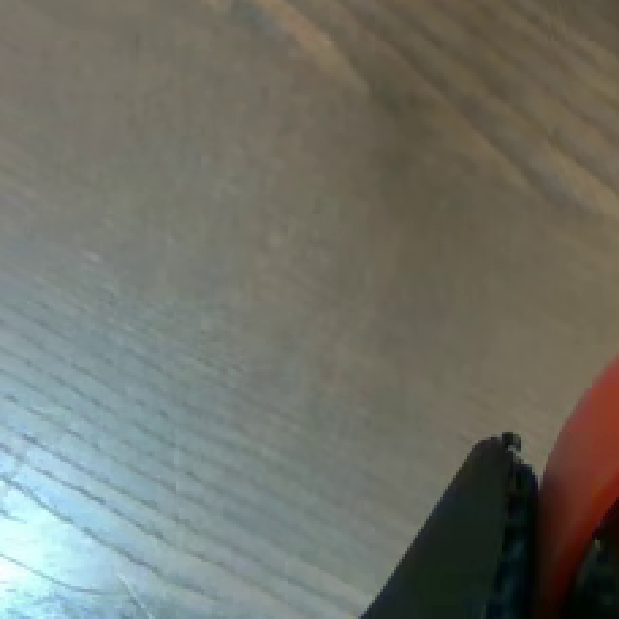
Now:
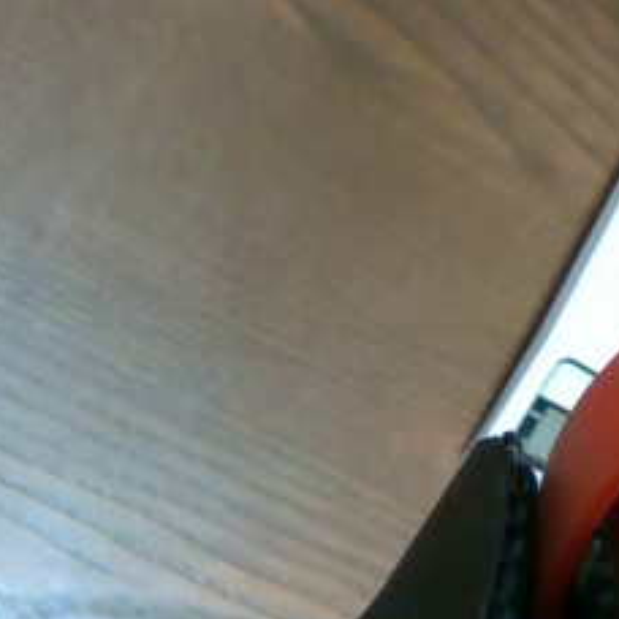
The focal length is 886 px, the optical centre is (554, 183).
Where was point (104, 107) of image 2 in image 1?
[376, 260]
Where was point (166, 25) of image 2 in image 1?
[421, 190]
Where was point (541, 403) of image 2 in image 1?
out of view
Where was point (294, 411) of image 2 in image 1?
hidden
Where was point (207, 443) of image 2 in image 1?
hidden
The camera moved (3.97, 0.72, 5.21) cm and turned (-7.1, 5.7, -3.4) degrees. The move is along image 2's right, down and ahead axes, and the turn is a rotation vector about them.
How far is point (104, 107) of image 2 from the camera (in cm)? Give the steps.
In image 1: (376, 260)
Lens distortion: small
With the camera's turn undone = (376, 260) rotated by (7.1, -5.7, 3.4) degrees = (281, 137)
Disparity in x = 281 − 104 = 177 px
Pixels from centre = 281 − 554 = -273 px
Depth = (focal length × move right − pixels from centre × move ahead) / disparity = (886 × 3.97 − (-273) × 5.21) / 177 = (3517.42 − (-1422.33)) / 177 = 4939.75 / 177 = 27.9 cm
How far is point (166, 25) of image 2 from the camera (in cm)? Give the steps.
In image 1: (421, 190)
Lens distortion: small
With the camera's turn undone = (421, 190) rotated by (7.1, -5.7, 3.4) degrees = (331, 68)
Disparity in x = 331 − 166 = 165 px
Pixels from centre = 331 − 554 = -223 px
Depth = (focal length × move right − pixels from centre × move ahead) / disparity = (886 × 3.97 − (-223) × 5.21) / 165 = (3517.42 − (-1161.83)) / 165 = 4679.25 / 165 = 28.4 cm
